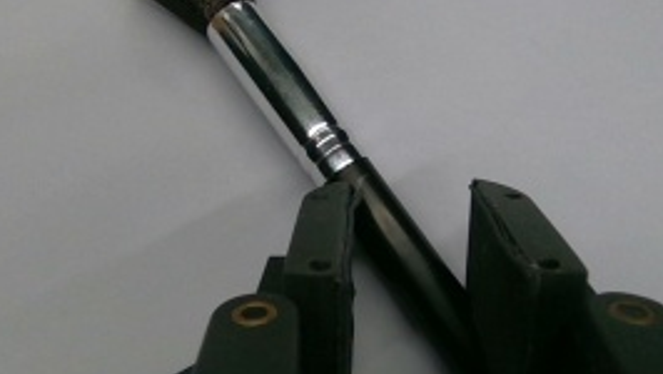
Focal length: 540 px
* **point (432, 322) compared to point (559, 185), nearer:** point (432, 322)
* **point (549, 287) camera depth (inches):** 2.7
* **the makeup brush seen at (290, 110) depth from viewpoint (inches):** 4.0
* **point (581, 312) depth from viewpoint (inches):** 2.7
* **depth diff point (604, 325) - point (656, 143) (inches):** -2.5
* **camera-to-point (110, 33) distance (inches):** 5.1
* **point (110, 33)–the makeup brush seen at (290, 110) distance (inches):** 2.3
